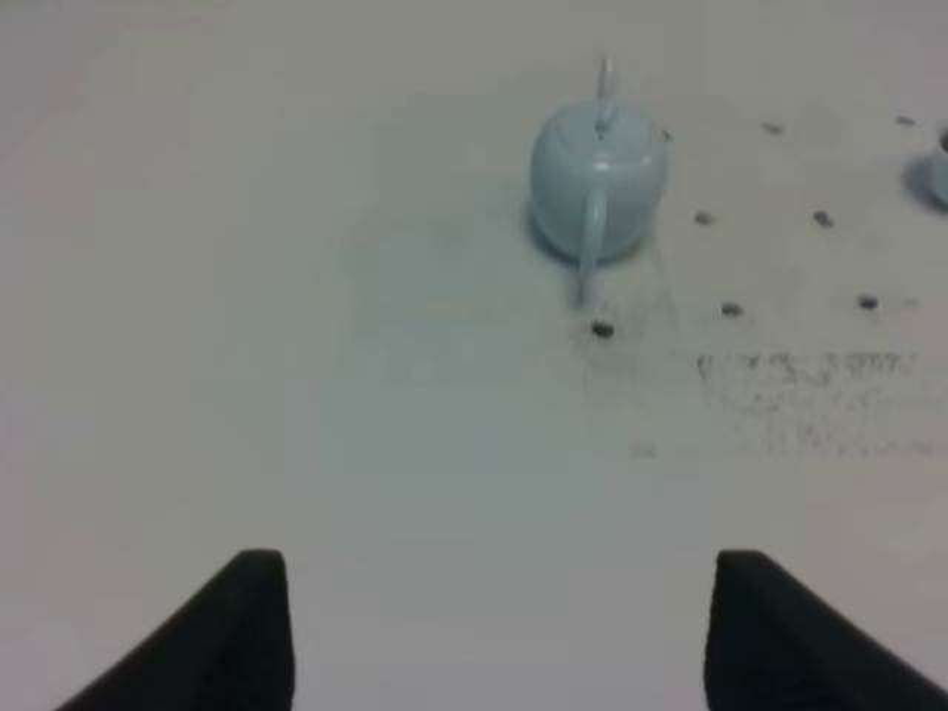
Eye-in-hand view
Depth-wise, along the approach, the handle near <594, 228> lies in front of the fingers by 322 millimetres.
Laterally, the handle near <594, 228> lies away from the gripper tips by 53 millimetres right.
